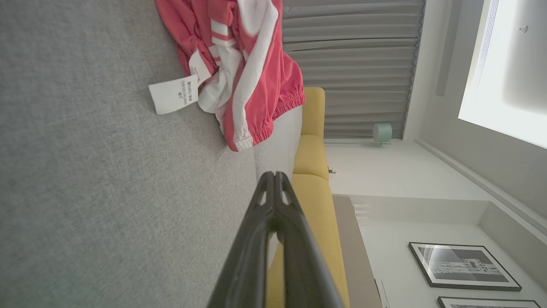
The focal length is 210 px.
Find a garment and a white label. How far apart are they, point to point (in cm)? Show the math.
Garment: at (227, 29), depth ≈ 15.0 cm
White label: at (173, 93), depth ≈ 14.6 cm
Difference across the image ≈ 6.0 cm
Depth difference = 15.0 - 14.6 = 0.4 cm
Distance = √(difference across the image² + depth difference²) = √(6.0² + 0.4²) = 6.0 cm
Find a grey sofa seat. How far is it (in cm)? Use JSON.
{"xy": [128, 184], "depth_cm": 13.0}
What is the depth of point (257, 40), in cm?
16.3
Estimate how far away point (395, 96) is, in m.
3.425
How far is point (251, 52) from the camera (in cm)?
17.0
